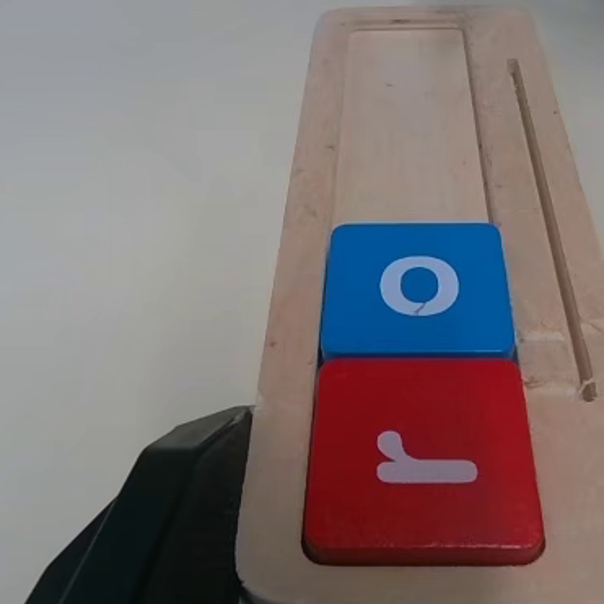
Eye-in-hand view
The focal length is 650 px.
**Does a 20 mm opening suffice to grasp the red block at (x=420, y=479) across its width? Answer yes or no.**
No

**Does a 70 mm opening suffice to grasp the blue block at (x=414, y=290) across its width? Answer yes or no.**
Yes

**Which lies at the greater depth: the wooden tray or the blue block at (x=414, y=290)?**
The wooden tray

